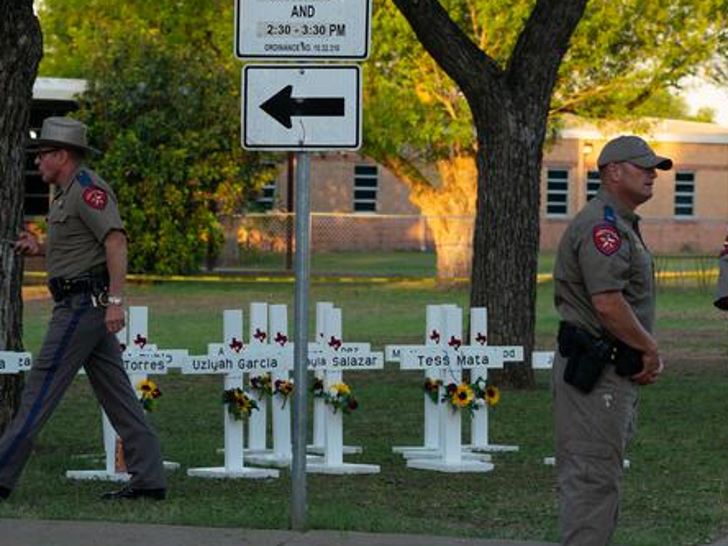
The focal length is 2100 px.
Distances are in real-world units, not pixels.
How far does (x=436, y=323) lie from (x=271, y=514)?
9.19ft

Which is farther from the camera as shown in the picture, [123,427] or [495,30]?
[495,30]

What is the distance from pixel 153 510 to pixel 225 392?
77.1 inches

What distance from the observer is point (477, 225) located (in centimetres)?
2047

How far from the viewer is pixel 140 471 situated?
11.6 metres

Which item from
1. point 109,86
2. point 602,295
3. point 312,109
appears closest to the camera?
point 602,295

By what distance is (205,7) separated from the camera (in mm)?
52996

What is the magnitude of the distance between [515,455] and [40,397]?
14.7 ft

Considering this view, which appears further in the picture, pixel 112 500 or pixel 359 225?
pixel 359 225

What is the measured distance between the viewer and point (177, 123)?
43417 millimetres

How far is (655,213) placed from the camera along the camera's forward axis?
71.4 meters

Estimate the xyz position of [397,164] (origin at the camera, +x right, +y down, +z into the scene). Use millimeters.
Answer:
(796, -2568, 49895)

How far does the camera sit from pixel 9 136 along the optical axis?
13.5 meters

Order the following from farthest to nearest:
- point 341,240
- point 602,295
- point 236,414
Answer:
point 341,240 → point 236,414 → point 602,295

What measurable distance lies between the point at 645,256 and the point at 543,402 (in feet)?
34.9

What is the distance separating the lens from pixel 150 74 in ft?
145

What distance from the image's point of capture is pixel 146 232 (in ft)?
142

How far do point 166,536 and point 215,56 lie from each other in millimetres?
38524

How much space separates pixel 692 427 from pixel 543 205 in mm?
51596

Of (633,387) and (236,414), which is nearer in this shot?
(633,387)

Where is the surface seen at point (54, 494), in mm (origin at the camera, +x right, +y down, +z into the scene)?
(-1783, 1277, 12046)

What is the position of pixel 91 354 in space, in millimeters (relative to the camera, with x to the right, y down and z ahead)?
(-1505, 452, 11526)

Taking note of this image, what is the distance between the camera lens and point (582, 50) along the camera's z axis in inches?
1867
